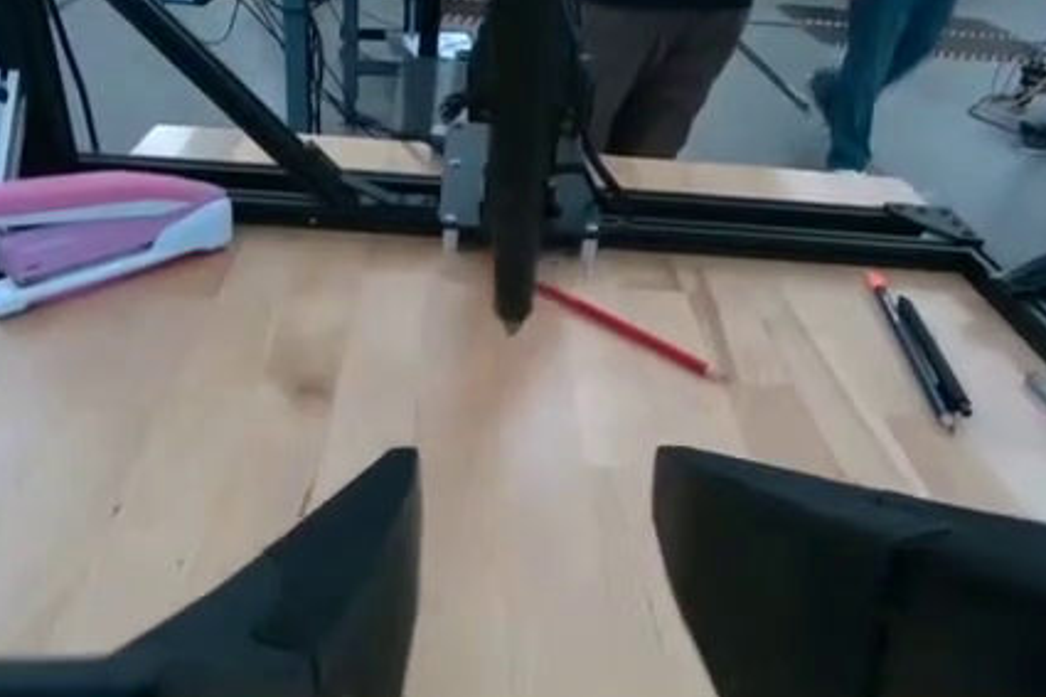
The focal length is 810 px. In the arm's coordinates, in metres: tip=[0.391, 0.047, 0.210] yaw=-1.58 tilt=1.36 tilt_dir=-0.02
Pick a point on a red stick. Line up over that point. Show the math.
Red stick: at (604, 316)
Where the gripper would land: below the picture
Offset right in the picture ≈ 0.085 m
Offset up in the picture ≈ 0.393 m
Picture right, in the arm's axes = (cos(yaw), sin(yaw)) = (cos(-1.58), sin(-1.58)) = (-0.009, -1.000)
Picture up, in the arm's axes = (-sin(yaw), cos(yaw)) = (1.000, -0.009)
Move = offset right × picture right + offset up × picture up = 0.085 × (-0.009, -1.000) + 0.393 × (1.000, -0.009) = (0.392, -0.089) m
New position = tip + move = (0.391, 0.047) + (0.392, -0.089) = (0.783, -0.042) m
Length of the move = √(0.392² + (-0.089)²) = 0.402 m
Already lined up (within 0.02 m)? 0.402 ≥ 0.02, so no
